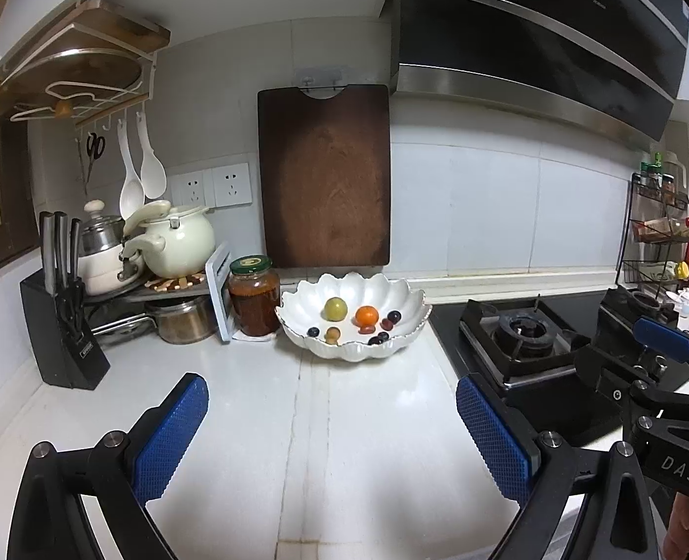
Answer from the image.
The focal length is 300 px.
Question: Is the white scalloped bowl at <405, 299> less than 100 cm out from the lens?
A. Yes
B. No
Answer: A

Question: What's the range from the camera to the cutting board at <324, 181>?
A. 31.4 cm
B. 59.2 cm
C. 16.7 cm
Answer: B

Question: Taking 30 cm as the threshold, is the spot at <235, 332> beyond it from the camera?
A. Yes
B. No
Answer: A

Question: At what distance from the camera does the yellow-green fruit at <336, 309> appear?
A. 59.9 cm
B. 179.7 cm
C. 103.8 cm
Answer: A

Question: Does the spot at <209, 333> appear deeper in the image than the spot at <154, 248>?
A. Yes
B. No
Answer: A

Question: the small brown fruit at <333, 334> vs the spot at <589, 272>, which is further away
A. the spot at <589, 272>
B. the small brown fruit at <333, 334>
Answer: A

